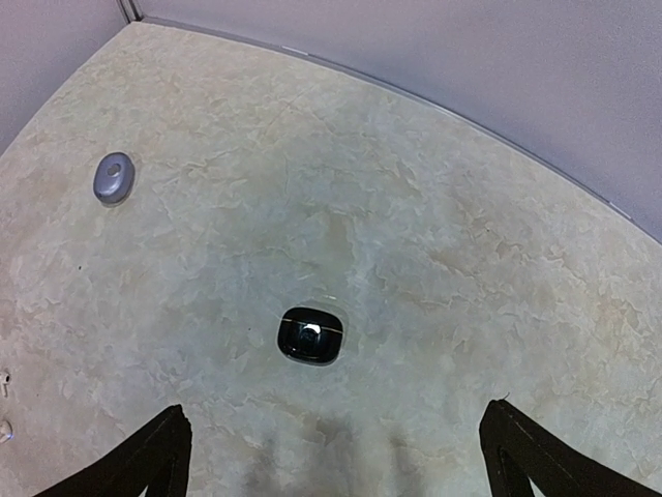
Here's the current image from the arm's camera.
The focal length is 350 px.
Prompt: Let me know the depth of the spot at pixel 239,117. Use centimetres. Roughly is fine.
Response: It's about 40 cm away.

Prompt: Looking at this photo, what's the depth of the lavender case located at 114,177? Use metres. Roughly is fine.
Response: Its depth is about 0.34 m.

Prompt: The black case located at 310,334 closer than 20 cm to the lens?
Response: nope

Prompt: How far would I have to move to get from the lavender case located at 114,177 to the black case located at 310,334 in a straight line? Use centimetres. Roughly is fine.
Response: That's roughly 28 cm.

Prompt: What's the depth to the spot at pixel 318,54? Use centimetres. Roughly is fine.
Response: The spot at pixel 318,54 sits about 45 cm away.

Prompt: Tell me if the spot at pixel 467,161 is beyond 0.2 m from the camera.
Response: yep

